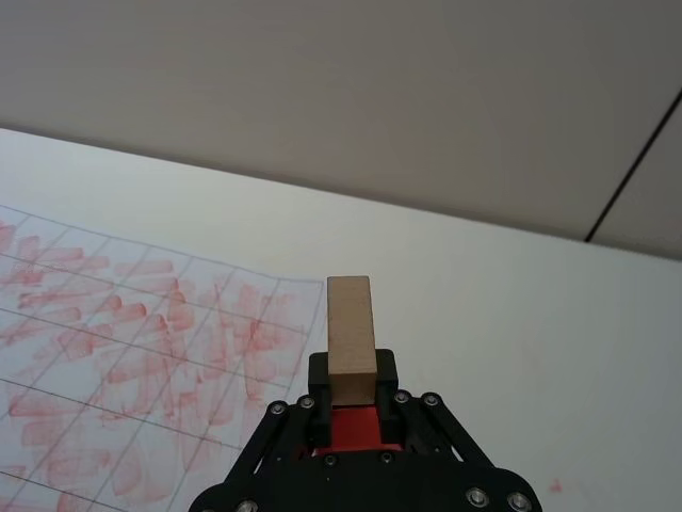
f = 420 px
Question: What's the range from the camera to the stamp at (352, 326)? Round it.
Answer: 0.17 metres.

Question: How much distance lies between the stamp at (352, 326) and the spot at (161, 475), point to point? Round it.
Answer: 0.13 metres.

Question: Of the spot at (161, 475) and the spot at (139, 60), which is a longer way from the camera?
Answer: The spot at (139, 60).

